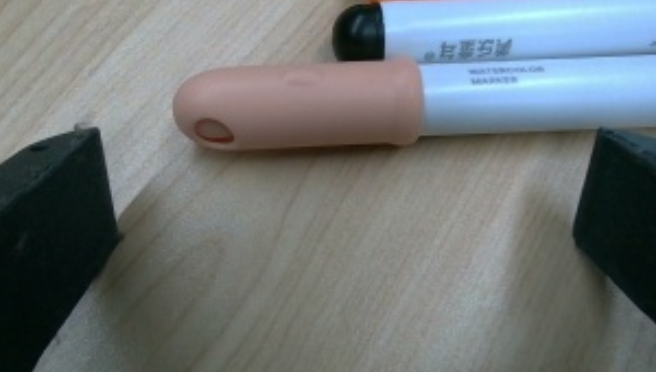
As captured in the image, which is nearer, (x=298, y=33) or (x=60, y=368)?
(x=60, y=368)

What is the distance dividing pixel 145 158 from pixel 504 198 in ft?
0.248

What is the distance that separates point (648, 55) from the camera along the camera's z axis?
97 mm

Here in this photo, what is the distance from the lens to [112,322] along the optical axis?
8.8 centimetres

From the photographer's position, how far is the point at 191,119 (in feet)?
0.287

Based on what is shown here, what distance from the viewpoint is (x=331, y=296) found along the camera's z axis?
0.091m

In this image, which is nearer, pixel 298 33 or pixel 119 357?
pixel 119 357

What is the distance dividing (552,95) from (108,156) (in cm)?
9.0

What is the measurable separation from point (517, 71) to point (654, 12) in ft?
0.116

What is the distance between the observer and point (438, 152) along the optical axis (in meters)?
0.102

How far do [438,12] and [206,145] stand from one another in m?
0.055

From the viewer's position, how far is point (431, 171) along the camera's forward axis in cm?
10.1

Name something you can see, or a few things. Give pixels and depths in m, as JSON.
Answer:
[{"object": "peach marker", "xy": [458, 99], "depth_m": 0.090}]

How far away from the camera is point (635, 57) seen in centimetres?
9.6

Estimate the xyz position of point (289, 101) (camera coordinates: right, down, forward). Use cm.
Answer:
(-0.7, -1.6, 8.6)

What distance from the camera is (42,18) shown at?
108mm

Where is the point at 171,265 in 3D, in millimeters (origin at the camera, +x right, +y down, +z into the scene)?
(-30, 15, 92)
